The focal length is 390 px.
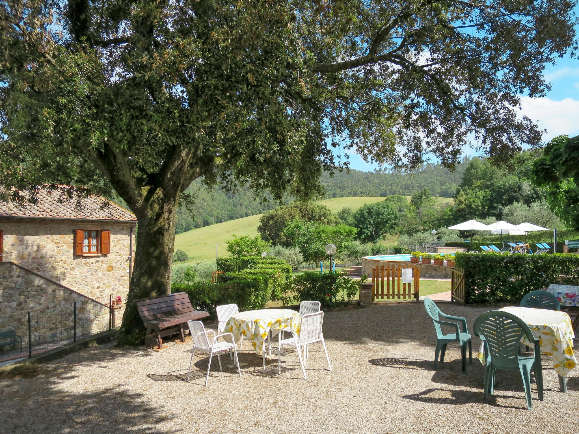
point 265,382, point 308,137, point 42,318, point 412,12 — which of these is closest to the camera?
point 265,382

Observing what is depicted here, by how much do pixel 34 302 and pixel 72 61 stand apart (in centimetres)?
1087

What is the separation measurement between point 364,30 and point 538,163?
525 cm

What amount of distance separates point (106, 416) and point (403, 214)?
205 ft

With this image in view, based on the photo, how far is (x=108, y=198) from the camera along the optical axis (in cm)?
1004

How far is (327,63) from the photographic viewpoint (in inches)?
322

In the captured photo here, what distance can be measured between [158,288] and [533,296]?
7029mm

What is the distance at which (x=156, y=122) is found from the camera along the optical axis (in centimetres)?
619

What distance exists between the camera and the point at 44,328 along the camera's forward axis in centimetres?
1248

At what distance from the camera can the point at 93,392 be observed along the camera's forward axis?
506cm

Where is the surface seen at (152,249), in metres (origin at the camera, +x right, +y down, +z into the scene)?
(-2.81, 0.67, 7.90)

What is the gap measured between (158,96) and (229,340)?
4229mm

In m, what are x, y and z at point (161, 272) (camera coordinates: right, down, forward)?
(-2.65, 1.15, 8.00)

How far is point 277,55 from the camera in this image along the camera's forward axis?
631cm

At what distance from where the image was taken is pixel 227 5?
6355 millimetres

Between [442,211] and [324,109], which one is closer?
[324,109]

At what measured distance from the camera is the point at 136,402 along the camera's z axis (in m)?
4.70

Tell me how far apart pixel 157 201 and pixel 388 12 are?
6.24 metres

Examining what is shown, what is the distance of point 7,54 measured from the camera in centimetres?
557

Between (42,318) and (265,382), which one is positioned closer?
(265,382)

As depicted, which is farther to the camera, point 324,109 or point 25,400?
point 324,109

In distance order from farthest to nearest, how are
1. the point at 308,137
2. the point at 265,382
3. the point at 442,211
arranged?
the point at 442,211
the point at 308,137
the point at 265,382

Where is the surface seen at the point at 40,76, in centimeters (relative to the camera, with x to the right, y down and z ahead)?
(-356, -200, 552)
